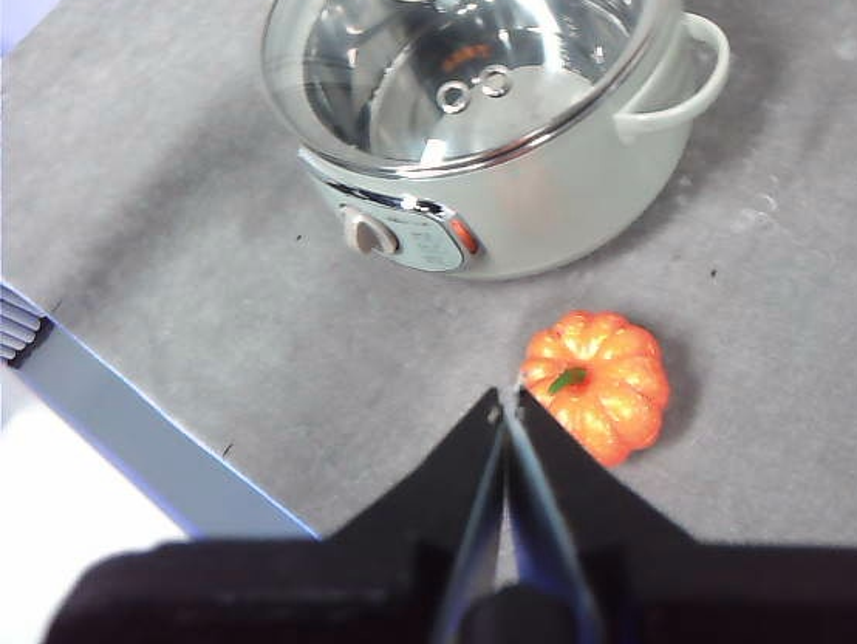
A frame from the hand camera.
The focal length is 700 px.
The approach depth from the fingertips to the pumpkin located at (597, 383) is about 0.196 meters.
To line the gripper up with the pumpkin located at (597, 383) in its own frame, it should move 0.047 meters to the right and 0.111 meters down.
